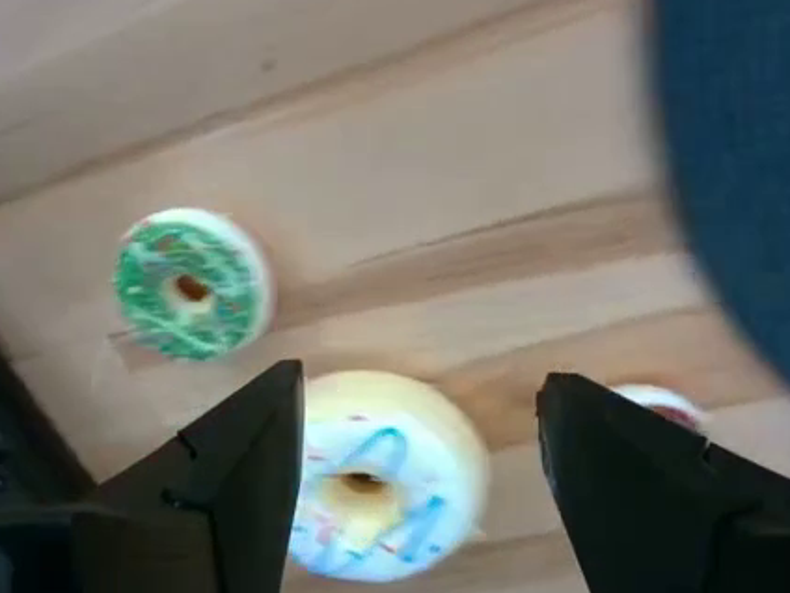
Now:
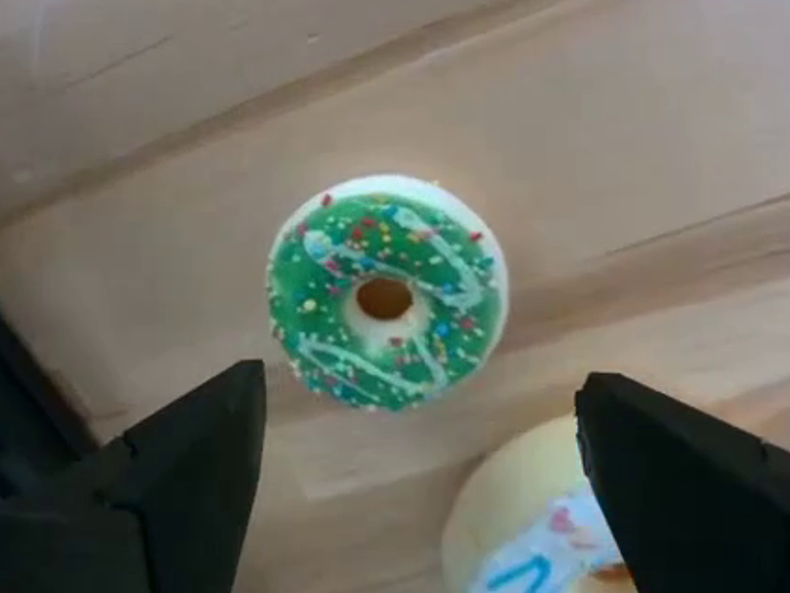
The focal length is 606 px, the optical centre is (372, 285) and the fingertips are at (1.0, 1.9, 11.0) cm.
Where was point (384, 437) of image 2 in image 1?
[199, 379]
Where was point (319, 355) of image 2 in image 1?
[144, 321]
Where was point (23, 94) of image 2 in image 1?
out of view
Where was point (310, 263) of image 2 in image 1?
[134, 263]
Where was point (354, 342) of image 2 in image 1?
[168, 314]
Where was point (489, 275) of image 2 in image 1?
[249, 277]
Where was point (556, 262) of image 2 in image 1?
[311, 269]
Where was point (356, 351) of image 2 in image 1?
[170, 320]
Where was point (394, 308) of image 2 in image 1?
[198, 294]
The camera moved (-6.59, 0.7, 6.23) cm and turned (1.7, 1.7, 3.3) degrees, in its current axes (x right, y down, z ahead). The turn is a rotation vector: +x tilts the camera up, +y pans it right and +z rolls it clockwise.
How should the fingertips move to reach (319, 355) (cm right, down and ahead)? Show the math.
In image 1: (144, 321)
Lens distortion: small
Corrected for the turn = (144, 321) rotated by (-1.7, -1.7, -3.3) degrees = (126, 353)
Parallax in x = 126 - 319 = -193 px
Pixels from centre = 126 - 372 = -246 px
Depth = (focal length * move right - pixels from centre * move ahead) / parallax = (606 * (-6.59) - (-246) * 6.23) / (-193) = (-3993.54 - (-1532.58)) / (-193) = -2460.96 / (-193) = 12.8 cm
Right of the camera = (x - centre x) * depth / focal length = (319 - 372) * 12.8 / 606 = -1.1 cm
Down from the camera = (y - centre y) * depth / focal length = (355 - 285) * 12.8 / 606 = 1.5 cm
From the fingertips = (right, down, depth) - fingertips = (-1.1, 1.5, 12.8) - (1.0, 1.9, 11.0) = (-2.1, -0.4, 1.8) cm
Between the fingers? no
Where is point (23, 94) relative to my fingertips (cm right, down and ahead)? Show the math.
In image 1: out of view, so can't triangulate
Estimated depth ~ 12.4 cm
Right of the camera = (x - centre x) * depth / focal length = (23 - 372) * 12.4 / 606 = -7.1 cm
Down from the camera = (y - centre y) * depth / focal length = (94 - 285) * 12.4 / 606 = -3.9 cm
From the fingertips = (right, down, depth) - fingertips = (-7.1, -3.9, 12.4) - (1.0, 1.9, 11.0) = (-8.1, -5.8, 1.4) cm
Between the fingers? no
